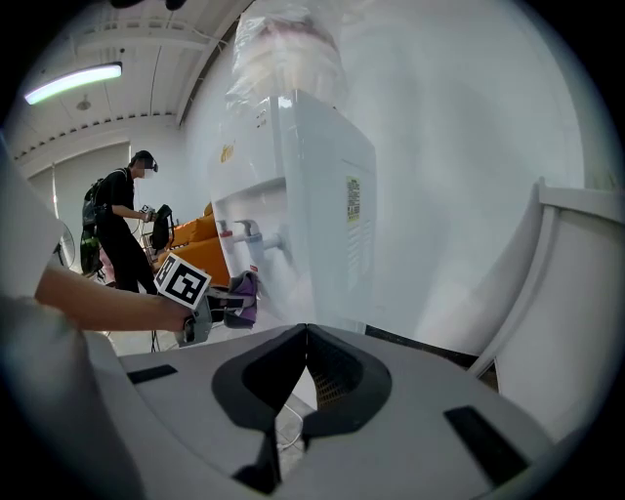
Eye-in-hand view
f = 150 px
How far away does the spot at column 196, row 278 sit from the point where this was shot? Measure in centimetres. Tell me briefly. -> Depth: 21 cm.
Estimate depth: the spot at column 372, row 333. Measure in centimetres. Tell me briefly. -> 67 cm or so.
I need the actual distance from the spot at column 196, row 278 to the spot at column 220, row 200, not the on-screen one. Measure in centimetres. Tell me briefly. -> Straight line: 16 cm.
